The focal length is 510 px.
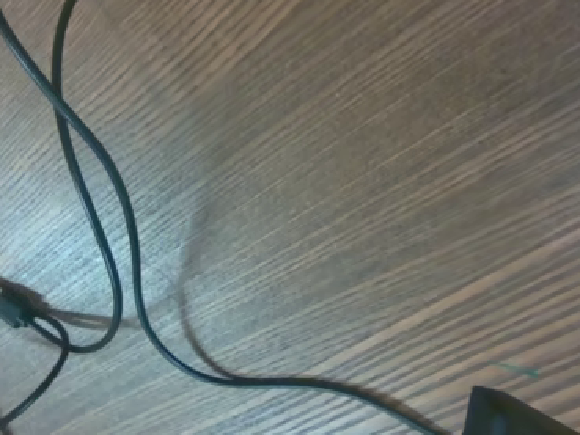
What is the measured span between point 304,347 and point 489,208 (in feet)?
0.30

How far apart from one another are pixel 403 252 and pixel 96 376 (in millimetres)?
167

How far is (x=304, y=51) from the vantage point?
0.19 meters

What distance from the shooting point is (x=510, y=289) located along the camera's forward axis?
0.20 m

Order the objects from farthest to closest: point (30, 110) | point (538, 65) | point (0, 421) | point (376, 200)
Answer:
point (0, 421), point (30, 110), point (376, 200), point (538, 65)

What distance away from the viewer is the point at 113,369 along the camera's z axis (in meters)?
0.25

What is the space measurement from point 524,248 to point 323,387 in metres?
0.10

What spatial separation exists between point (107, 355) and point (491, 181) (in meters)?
0.19

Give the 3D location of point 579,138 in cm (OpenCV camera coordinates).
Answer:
(9.5, -2.6, 18.0)

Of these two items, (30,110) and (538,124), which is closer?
(538,124)

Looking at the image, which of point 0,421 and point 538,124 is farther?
point 0,421

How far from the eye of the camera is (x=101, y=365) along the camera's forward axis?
0.25 m

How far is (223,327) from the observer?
228 millimetres

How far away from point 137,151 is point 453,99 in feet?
0.42

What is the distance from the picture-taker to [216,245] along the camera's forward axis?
220mm

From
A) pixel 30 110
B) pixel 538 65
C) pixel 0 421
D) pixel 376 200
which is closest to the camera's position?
pixel 538 65

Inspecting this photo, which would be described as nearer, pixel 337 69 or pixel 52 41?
pixel 337 69

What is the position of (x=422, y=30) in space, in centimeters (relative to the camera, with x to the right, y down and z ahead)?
(4.5, -6.4, 18.3)

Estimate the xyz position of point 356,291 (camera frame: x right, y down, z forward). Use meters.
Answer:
(0.026, 0.030, 0.210)

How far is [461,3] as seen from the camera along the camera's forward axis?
7.01 inches

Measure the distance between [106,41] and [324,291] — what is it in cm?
14.0

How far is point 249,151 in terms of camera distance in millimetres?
206

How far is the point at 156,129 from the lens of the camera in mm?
214
